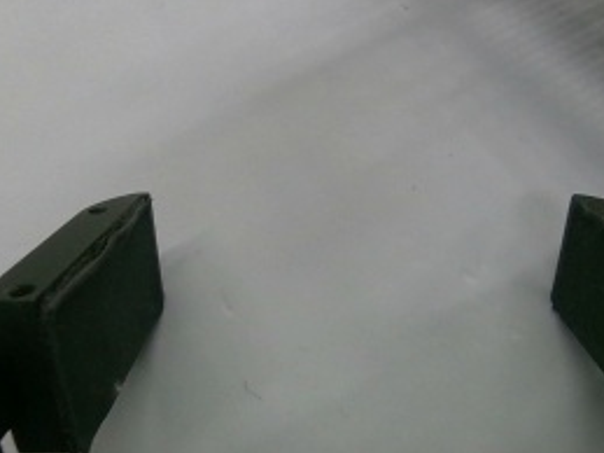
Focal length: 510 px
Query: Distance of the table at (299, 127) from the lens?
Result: 15.6 centimetres
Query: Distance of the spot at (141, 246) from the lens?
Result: 9.9 centimetres
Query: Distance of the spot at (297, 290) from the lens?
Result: 13.4 centimetres
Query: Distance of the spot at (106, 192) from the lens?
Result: 14.8 centimetres
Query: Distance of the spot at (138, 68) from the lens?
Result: 16.7 centimetres
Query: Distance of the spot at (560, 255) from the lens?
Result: 10.9 centimetres
